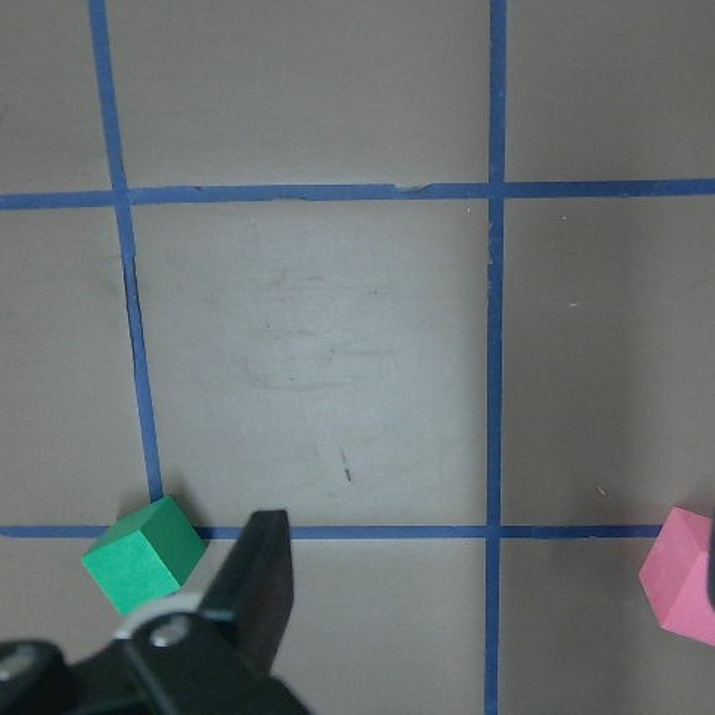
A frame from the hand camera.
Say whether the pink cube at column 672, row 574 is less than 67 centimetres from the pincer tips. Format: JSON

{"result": true}

